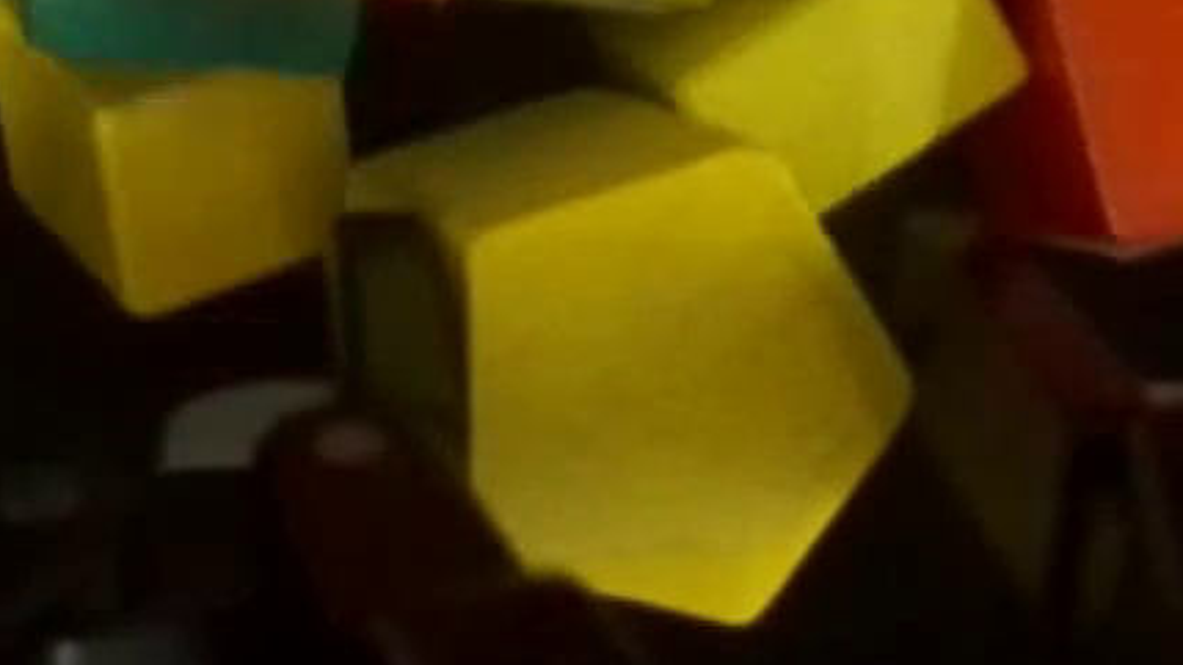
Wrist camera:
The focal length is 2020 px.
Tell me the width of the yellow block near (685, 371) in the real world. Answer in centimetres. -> 3.3 cm
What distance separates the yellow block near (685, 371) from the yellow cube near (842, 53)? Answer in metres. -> 0.031 m
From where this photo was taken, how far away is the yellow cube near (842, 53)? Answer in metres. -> 0.167 m
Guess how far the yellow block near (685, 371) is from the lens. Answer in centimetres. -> 15.7 cm
